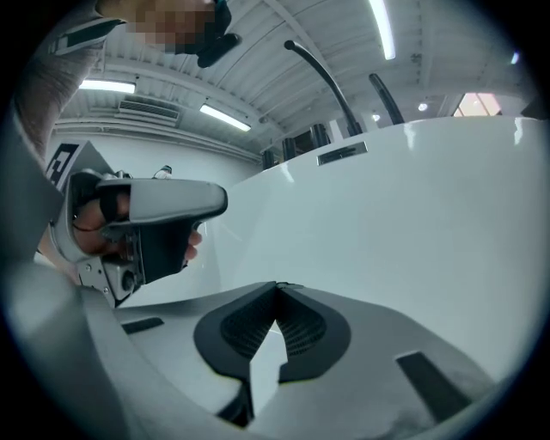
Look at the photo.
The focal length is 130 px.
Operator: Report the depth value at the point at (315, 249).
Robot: Approximately 28.8 centimetres
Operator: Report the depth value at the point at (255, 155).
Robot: Approximately 386.1 centimetres
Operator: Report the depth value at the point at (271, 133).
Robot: Approximately 328.0 centimetres
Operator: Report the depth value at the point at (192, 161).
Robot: Approximately 278.8 centimetres
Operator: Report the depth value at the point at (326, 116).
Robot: Approximately 241.6 centimetres
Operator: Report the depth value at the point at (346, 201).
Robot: Approximately 24.3 centimetres
